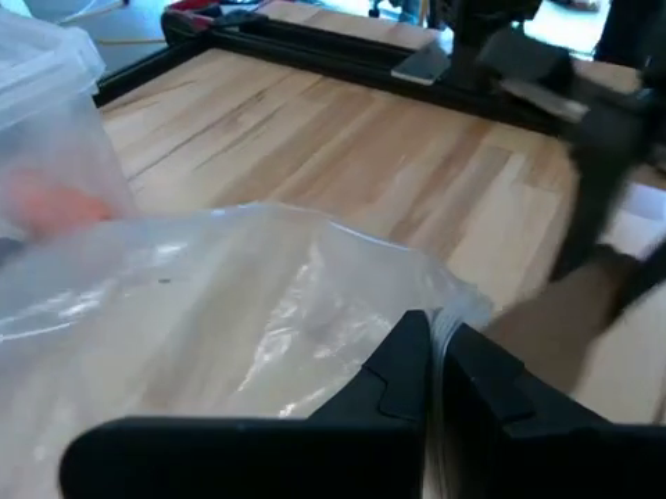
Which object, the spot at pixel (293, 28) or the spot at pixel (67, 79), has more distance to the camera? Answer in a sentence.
The farther one is the spot at pixel (293, 28).
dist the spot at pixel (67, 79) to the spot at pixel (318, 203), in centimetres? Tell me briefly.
Close to 19.4 centimeters.
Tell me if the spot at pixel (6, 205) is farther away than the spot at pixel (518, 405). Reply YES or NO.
YES
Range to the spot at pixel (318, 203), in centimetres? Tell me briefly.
38.4 centimeters, roughly.
